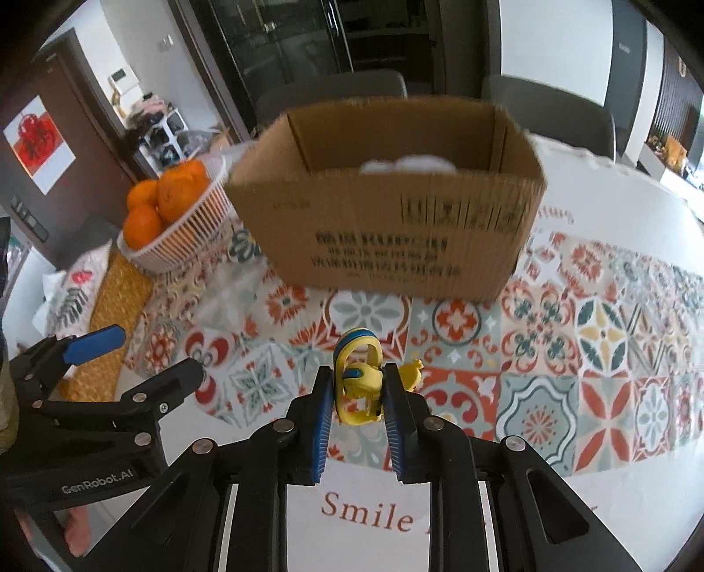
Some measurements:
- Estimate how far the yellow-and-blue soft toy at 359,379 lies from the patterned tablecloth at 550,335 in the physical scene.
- That's roughly 229 millimetres.
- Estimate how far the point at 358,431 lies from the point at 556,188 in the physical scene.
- That's roughly 442 millimetres.
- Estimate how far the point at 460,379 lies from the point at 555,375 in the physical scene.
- That's roughly 102 millimetres.
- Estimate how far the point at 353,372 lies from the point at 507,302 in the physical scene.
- That's roughly 213 millimetres.
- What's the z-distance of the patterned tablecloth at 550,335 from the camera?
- That's 223 millimetres.
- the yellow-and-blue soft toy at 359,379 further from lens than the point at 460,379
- no
